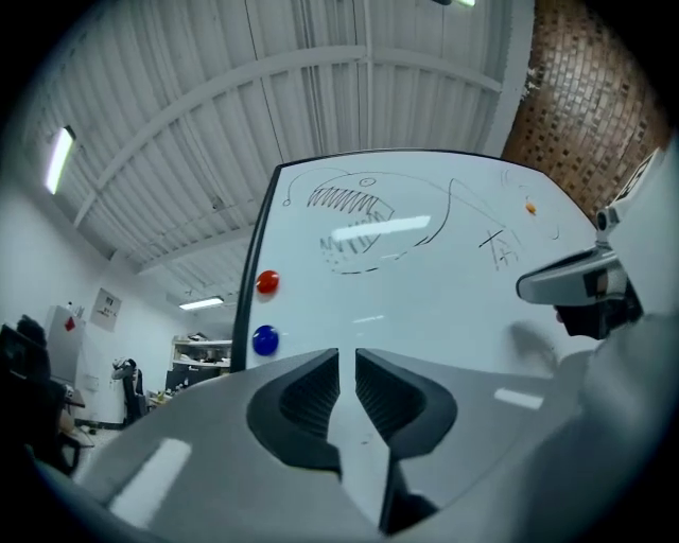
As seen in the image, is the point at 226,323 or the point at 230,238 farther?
the point at 226,323

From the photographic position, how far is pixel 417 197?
246mm

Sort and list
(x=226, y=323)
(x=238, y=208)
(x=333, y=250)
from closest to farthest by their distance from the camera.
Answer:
1. (x=333, y=250)
2. (x=238, y=208)
3. (x=226, y=323)

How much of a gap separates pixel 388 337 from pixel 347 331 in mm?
38

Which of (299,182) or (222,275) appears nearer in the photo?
(299,182)

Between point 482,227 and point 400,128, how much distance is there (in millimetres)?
1621

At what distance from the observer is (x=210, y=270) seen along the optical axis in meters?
2.238

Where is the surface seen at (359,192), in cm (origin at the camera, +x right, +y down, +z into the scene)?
(2.9, -13.6, 26.3)

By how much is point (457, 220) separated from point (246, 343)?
0.323m

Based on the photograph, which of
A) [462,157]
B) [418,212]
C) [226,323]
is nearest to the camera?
[418,212]

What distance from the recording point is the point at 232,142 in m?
1.024

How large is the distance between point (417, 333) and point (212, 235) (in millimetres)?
2503

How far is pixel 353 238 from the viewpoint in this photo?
204 mm

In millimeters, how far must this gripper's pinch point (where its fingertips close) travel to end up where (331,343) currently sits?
34

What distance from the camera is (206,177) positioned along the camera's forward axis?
3.910 ft

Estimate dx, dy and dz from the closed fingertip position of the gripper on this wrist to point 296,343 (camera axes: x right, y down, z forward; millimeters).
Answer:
(-51, 15, 29)

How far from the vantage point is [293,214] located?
24.5 centimetres

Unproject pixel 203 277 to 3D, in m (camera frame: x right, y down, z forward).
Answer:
(-2.479, 0.131, 2.328)

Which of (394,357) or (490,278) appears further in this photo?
(490,278)

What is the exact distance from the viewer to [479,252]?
17.6 centimetres

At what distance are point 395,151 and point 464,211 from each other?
0.935 ft

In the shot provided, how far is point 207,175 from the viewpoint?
1181mm

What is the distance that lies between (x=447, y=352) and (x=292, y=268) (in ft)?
0.619

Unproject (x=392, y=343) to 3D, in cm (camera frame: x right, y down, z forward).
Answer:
(4.4, 6.5, 13.2)

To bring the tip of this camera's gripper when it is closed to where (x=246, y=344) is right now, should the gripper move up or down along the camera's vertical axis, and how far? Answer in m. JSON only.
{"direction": "down", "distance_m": 0.022}

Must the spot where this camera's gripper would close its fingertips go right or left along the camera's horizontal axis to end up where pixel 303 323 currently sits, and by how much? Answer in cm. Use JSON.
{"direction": "left", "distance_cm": 4.5}

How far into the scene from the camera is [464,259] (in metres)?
0.172
